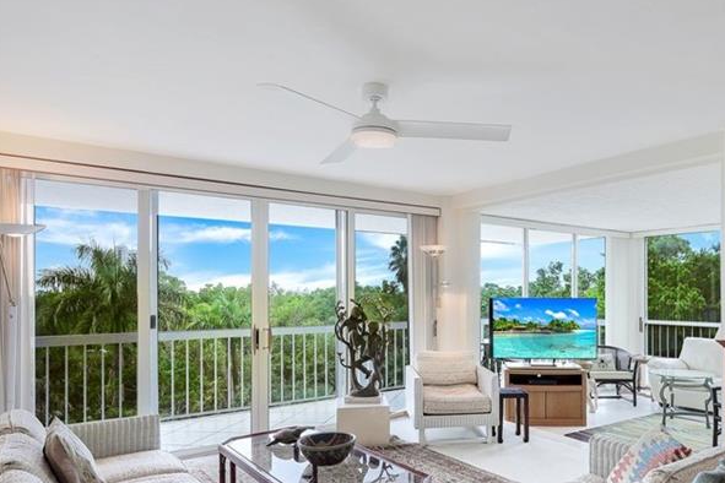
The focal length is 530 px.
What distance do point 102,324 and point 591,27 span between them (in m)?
3.91

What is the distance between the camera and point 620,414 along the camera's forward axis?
5.32 metres

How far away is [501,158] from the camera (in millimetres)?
4199

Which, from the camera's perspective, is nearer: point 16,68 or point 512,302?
point 16,68

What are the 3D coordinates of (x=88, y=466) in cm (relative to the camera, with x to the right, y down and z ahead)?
(-111, 94, 231)

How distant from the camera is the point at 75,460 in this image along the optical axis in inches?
89.8

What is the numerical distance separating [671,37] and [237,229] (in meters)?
3.69

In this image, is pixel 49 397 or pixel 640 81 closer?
pixel 640 81

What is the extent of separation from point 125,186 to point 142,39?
2154 mm

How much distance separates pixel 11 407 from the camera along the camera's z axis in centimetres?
385

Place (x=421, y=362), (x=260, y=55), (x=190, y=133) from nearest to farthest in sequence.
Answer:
(x=260, y=55), (x=190, y=133), (x=421, y=362)

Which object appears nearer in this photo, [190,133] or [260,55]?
[260,55]

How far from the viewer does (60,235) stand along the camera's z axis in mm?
4272

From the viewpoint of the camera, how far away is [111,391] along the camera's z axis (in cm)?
433

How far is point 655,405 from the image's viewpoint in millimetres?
5634

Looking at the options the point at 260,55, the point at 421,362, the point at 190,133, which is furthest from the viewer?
the point at 421,362

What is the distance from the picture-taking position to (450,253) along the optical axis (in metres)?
5.78

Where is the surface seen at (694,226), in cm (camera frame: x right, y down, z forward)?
(444, -22, 654)

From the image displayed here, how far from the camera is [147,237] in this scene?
4491 millimetres

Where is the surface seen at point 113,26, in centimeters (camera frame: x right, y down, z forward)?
(-95, -83, 237)

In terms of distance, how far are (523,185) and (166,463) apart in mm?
3624

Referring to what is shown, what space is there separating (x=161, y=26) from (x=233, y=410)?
3.49m

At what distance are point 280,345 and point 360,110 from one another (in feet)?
8.81
